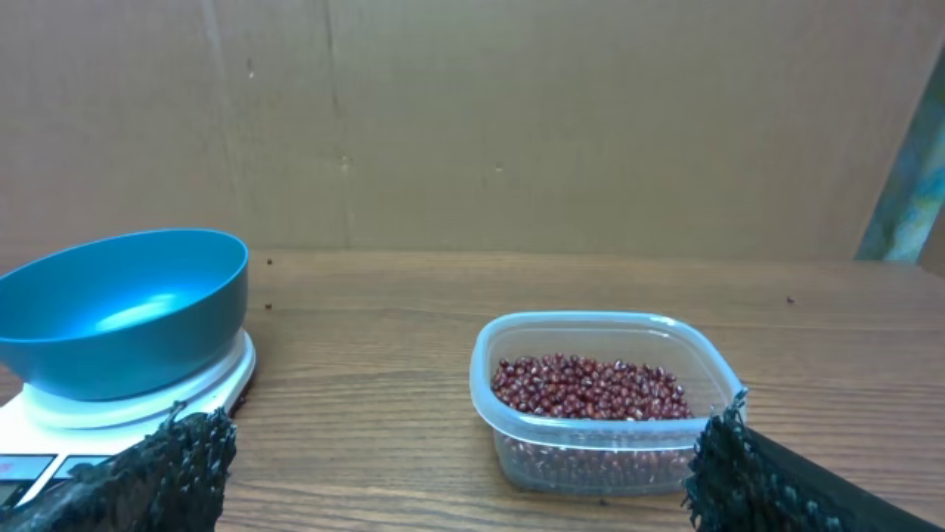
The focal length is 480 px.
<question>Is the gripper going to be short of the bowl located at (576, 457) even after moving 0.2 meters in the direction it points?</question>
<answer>no</answer>
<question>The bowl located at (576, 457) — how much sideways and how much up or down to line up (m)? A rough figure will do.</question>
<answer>0.06 right, 0.13 down</answer>
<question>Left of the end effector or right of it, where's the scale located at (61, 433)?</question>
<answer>left</answer>
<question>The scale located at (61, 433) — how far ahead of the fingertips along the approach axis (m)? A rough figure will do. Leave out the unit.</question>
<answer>0.16</answer>
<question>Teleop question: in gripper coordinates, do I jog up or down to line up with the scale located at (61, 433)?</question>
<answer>down</answer>
